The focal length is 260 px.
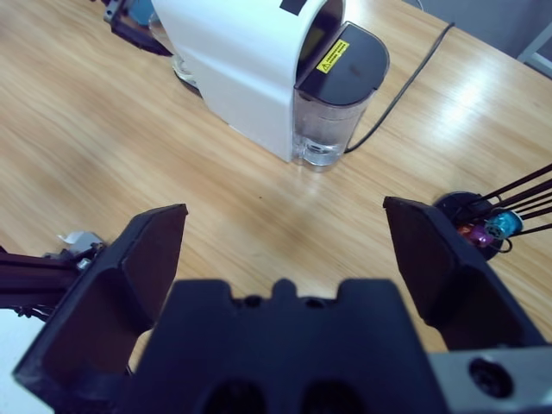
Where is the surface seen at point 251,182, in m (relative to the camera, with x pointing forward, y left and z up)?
(0.414, 0.051, 0.059)

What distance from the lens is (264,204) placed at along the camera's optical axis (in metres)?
0.404

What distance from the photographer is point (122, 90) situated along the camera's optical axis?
46.0 centimetres

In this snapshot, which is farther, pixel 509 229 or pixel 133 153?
pixel 133 153

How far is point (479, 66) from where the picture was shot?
460 mm

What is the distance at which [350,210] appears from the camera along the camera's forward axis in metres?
0.400

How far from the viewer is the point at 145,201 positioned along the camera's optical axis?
1.341 feet

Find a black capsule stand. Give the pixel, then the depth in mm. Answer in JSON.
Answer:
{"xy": [483, 225], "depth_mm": 316}

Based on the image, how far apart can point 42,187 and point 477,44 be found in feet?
2.689

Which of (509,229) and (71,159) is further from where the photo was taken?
(71,159)

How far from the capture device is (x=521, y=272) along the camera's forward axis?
372 mm

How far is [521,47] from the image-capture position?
1.416 m

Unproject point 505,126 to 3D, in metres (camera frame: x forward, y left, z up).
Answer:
(0.430, -0.381, 0.158)

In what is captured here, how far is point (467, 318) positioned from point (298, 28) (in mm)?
246

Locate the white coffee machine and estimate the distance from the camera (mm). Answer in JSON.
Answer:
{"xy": [250, 60], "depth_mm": 265}

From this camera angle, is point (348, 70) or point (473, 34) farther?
point (473, 34)

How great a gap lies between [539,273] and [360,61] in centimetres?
40.2

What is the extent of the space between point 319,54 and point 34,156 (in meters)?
0.501

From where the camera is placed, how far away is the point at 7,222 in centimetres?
40.4
